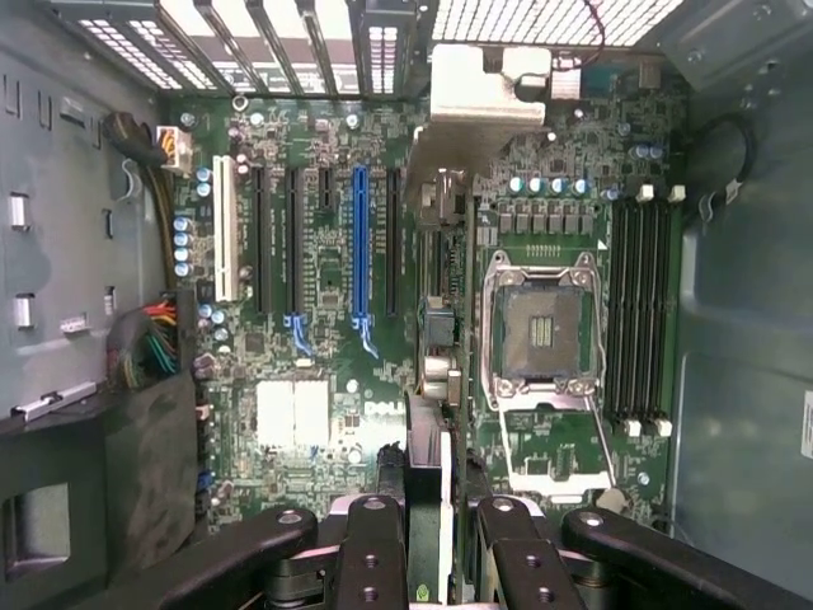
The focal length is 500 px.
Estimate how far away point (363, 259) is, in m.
0.305
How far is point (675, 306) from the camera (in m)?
0.325
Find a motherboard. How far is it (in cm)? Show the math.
Location: (318, 270)
Endpoints: (200, 305), (675, 295)
Span in pixels = √((675 − 200)² + (305 − 295)²) = 475 px
True span ≈ 30.3 cm
Distance = focal length × true span ÷ span in pixels = 500 × 30.3 ÷ 475 = 31.9 cm
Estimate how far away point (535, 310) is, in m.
0.320
